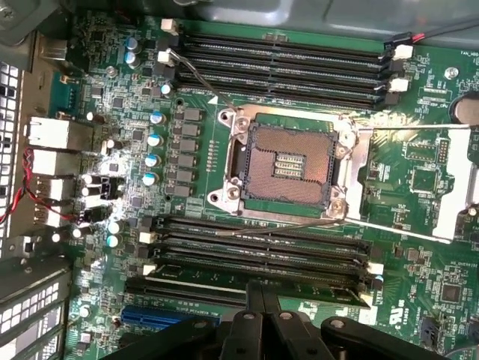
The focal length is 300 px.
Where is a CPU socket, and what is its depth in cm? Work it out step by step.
Pixel: (288, 164)
Endpoints: (246, 160), (331, 170)
Apparent size = sqrt((331 - 246)^2 + (170 - 160)^2) = 86 px
Physical size ≈ 5.7 cm
Distance from the camera = focal length * physical size / apparent size = 300 * 5.7 / 86 = 19.9 cm
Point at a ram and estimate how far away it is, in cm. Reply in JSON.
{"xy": [329, 288], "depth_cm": 19.6}
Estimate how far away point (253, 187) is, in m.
0.201
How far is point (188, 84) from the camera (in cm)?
19.9
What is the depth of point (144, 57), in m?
0.204
